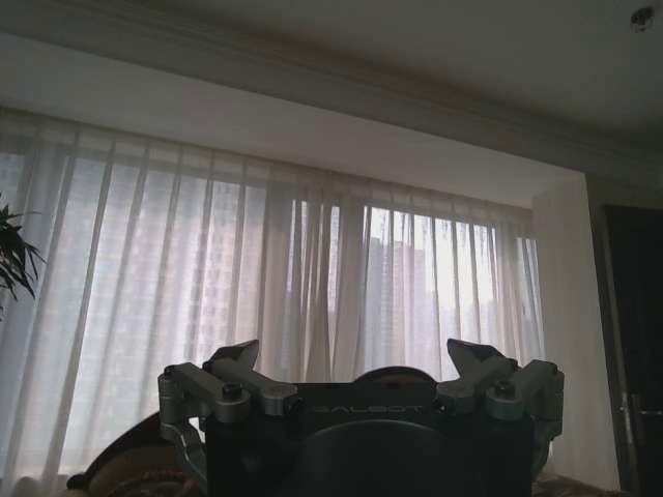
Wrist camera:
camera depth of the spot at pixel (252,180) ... 2.6 meters
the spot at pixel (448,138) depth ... 2.1 meters
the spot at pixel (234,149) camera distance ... 2.4 meters
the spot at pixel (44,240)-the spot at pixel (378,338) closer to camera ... the spot at pixel (44,240)
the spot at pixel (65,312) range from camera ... 2.1 meters
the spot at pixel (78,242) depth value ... 2.2 meters
